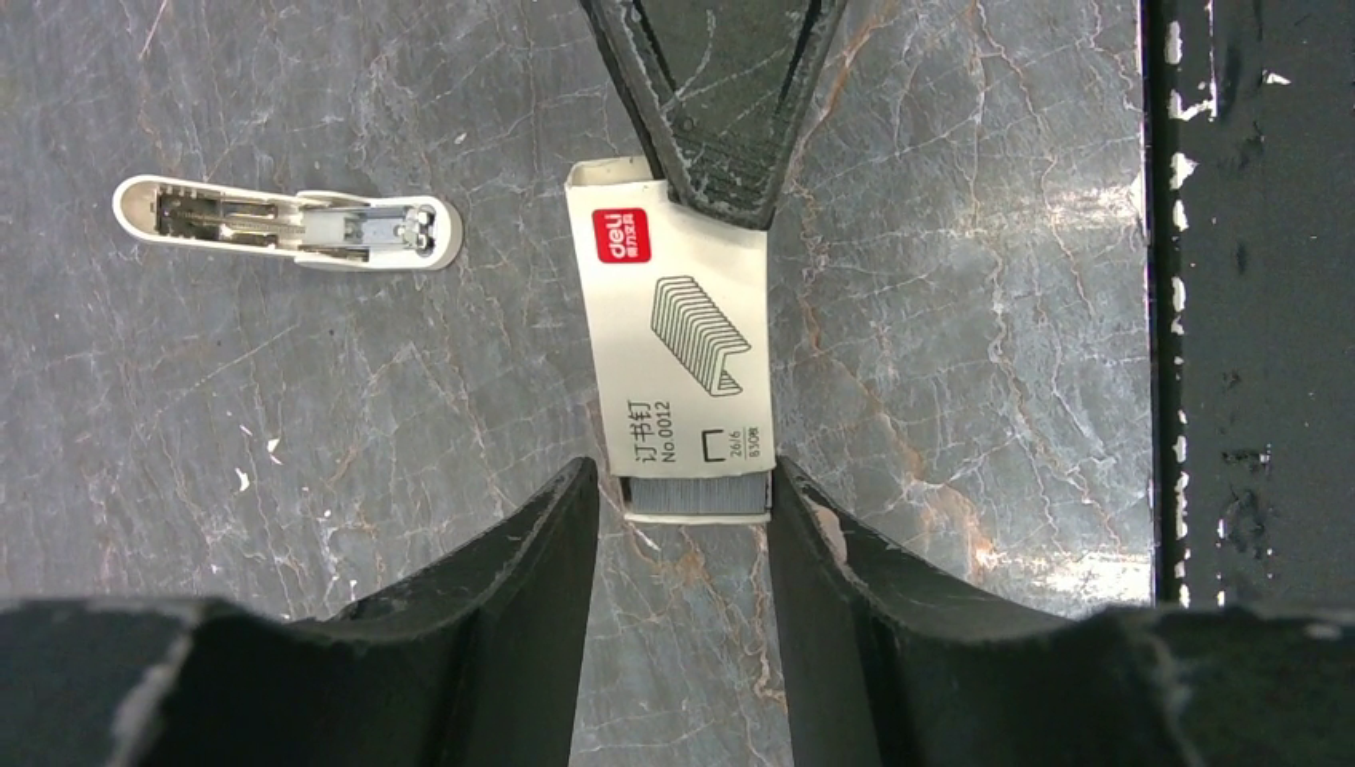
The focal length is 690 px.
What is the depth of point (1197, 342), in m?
0.181
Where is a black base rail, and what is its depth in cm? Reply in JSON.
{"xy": [1247, 321], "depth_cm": 17.7}
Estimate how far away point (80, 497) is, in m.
0.348
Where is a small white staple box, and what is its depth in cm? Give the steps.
Location: (678, 342)
Opposite edges: (588, 323), (766, 312)
Size in the image = √((766 − 588)² + (323 − 312)²) = 178 px
True size ≈ 2.9 cm
Distance = focal length × true size ÷ size in the image = 690 × 2.9 ÷ 178 = 11.2 cm
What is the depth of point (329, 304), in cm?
28.7
